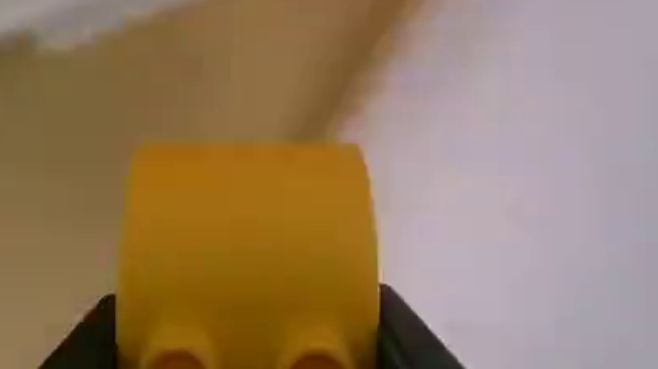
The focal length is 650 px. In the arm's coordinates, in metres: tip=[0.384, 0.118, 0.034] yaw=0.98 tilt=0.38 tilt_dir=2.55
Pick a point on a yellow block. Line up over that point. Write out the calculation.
Yellow block: at (248, 241)
Where the gripper would land: (248, 324)
Error right in the image ≈ 0.000 m
Error up in the image ≈ 0.017 m
Image right, in the arm's axes = (cos(yaw), sin(yaw)) = (cos(0.98), sin(0.98)) = (0.557, 0.830)
Image up, in the arm's axes = (-sin(yaw), cos(yaw)) = (-0.830, 0.557)
Move = error right × image right + error up × image up = 0.000 × (0.557, 0.830) + 0.017 × (-0.830, 0.557) = (-0.014, 0.009) m
New position = tip + move = (0.384, 0.118) + (-0.014, 0.009) = (0.370, 0.127) m
Length of the move = √((-0.014)² + 0.009²) = 0.017 m
Lined up before moving (within 0.02 m)? 0.017 < 0.02, so yes
